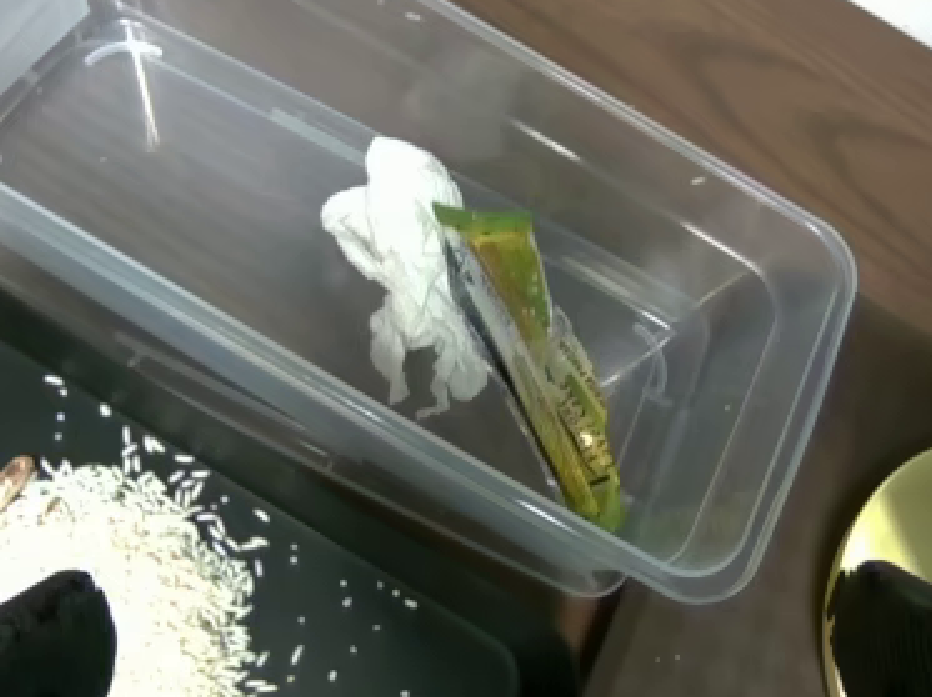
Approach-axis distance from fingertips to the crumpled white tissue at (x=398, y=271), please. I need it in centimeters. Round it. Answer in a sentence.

Looking down the gripper's axis, the fingertips are behind the crumpled white tissue at (x=398, y=271) by 21 centimeters.

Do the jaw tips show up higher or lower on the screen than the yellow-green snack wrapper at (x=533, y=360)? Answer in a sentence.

The jaw tips are lower in the image.

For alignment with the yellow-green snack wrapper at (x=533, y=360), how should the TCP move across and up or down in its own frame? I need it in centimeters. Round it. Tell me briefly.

Shift 3 centimeters right and 7 centimeters down.

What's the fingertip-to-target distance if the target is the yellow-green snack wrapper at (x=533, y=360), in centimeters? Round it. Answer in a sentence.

From the fingertips, the distance to the yellow-green snack wrapper at (x=533, y=360) comes to 21 centimeters.

